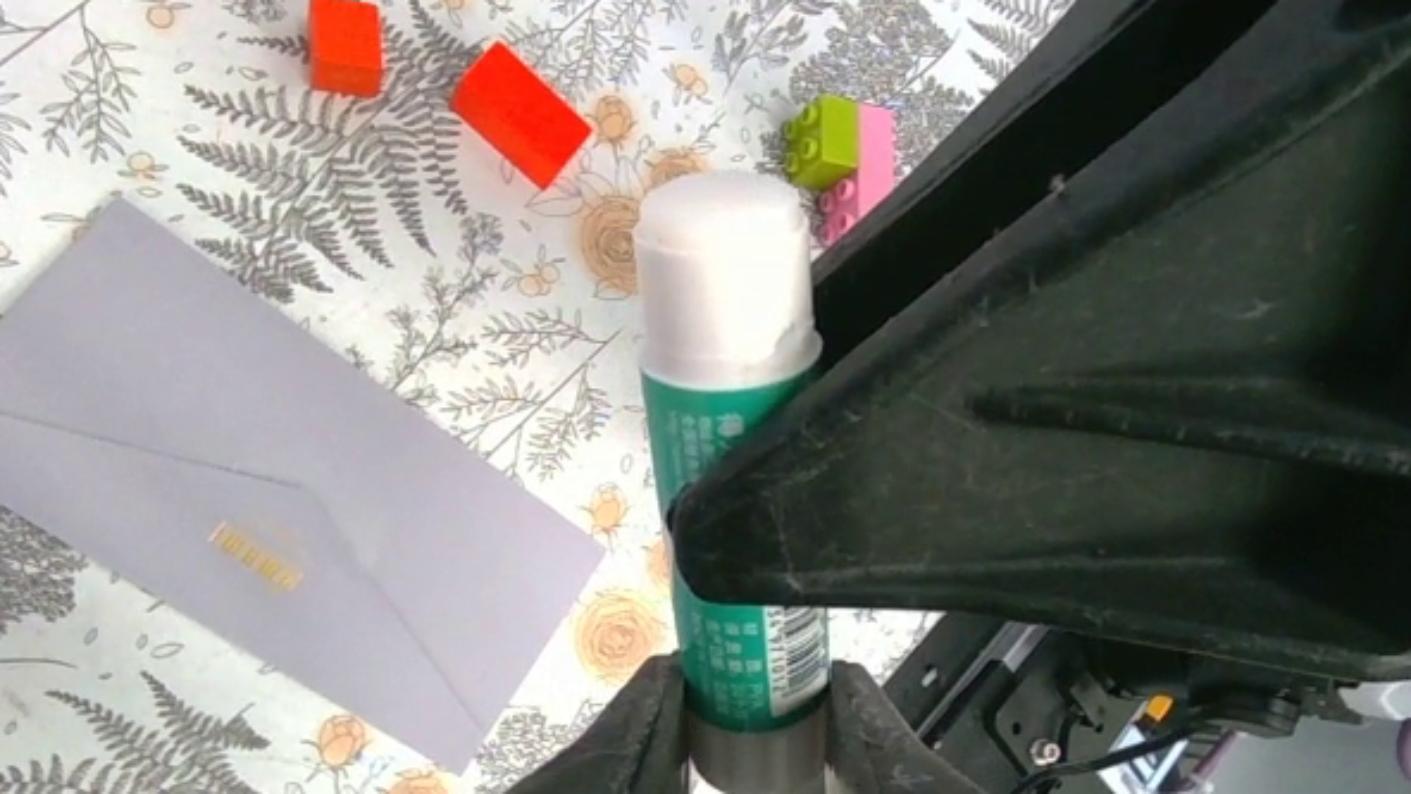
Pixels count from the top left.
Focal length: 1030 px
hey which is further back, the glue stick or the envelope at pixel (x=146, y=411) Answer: the envelope
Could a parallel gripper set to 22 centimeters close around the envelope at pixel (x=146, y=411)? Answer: yes
